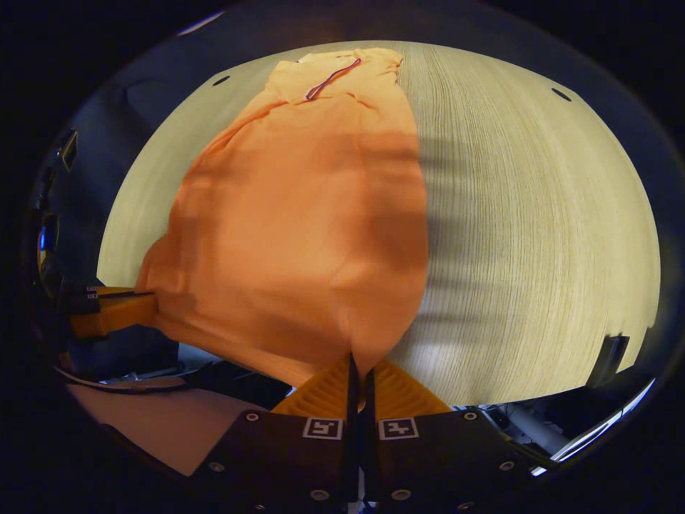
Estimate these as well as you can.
Measured from the camera, the spot at pixel [417, 239] is 16.3 cm away.
Measured from the camera, the spot at pixel [279, 145] is 21.0 cm away.
Measured from the camera, the spot at pixel [202, 276] is 20.1 cm away.
Measured from the camera, the spot at pixel [449, 258] is 16.3 cm away.
